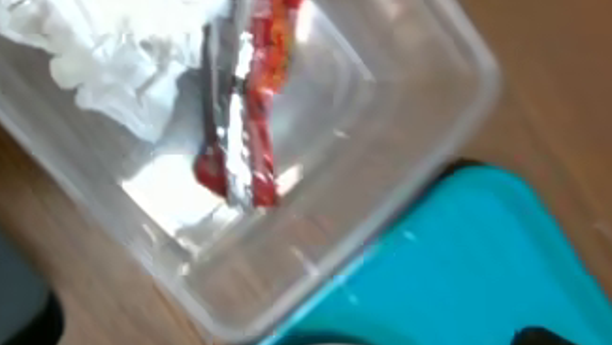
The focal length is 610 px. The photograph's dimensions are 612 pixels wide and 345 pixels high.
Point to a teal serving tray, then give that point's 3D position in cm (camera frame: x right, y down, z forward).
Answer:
[496, 266], at (12.9, 6.4, 44.9)

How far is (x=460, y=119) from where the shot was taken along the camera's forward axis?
30.7cm

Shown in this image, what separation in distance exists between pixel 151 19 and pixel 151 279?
156mm

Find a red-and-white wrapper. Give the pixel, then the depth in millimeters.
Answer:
(251,82), 334 millimeters

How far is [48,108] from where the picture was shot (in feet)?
1.07

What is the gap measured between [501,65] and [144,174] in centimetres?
25.4

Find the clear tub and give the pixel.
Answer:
(439, 40)

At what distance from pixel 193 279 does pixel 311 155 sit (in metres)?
0.11

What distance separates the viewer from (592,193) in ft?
1.56

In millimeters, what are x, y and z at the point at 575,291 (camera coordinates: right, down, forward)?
(188, 83, 469)

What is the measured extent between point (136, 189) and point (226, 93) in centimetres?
8.0

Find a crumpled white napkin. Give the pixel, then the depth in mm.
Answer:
[96, 4], 289 mm

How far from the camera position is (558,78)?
1.492ft

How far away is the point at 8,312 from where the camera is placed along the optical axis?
33.2cm

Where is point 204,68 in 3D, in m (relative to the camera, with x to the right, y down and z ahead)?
(-0.058, -0.058, 0.337)

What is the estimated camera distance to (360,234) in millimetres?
293

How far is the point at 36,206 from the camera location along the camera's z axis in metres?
0.33

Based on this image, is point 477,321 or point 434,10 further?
point 477,321

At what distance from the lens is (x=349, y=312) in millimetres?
410

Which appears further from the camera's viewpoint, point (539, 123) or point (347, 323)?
point (539, 123)

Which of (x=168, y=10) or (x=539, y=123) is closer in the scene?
(x=168, y=10)
